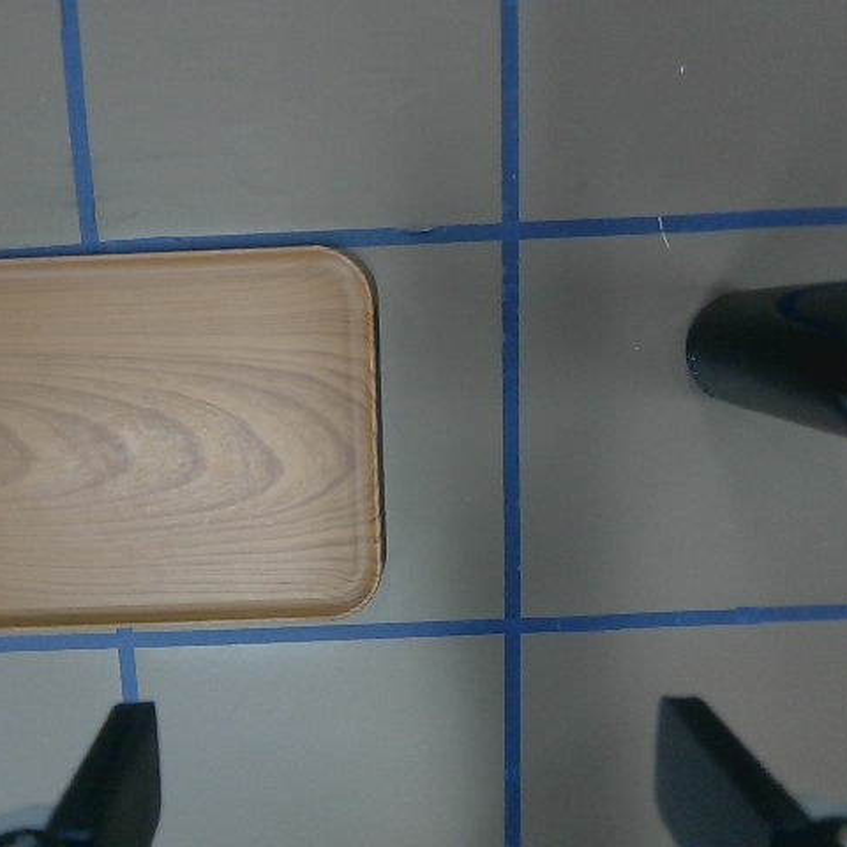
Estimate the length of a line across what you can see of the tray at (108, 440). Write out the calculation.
True span ≈ 22.4 cm
Edges: (105, 256), (120, 621)
Apparent span = sqrt((120 - 105)^2 + (621 - 256)^2) = 365 px
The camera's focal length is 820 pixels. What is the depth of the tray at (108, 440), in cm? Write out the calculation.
Distance from the camera = focal length * true span / apparent span = 820 * 22.4 / 365 = 50.3 cm
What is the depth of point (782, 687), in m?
0.52
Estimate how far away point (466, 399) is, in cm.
48.7
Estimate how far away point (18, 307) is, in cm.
47.9
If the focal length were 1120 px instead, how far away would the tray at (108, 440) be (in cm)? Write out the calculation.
Distance from the camera = focal length * true span / apparent span = 1120 * 22.4 / 365 = 68.7 cm
